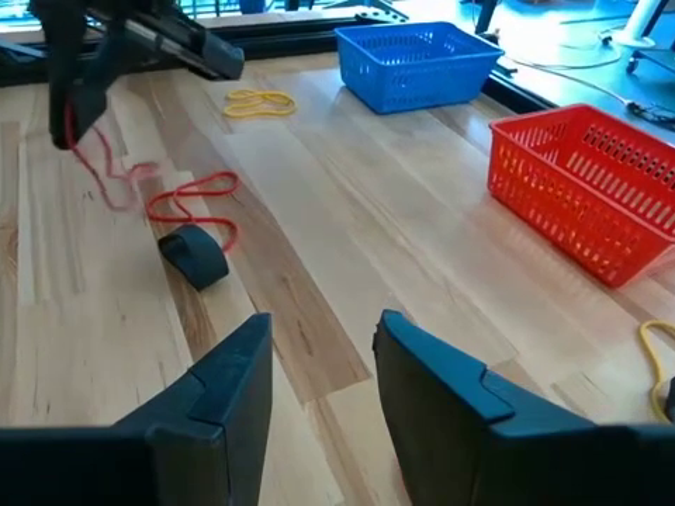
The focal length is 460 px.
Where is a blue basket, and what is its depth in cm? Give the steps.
Position in the image: (416, 65)
Edge pixels: (342, 72), (495, 59)
Size in the image = √((495 − 342)² + (72 − 59)²) = 154 px
Actual size ≈ 15.9 cm
Depth = focal length × actual size ÷ size in the image = 460 × 15.9 ÷ 154 = 47.5 cm
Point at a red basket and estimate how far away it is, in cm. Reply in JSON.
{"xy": [646, 205], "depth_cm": 35.3}
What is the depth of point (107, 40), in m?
0.270
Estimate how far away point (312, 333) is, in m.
0.266
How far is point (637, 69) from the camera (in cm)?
303.8
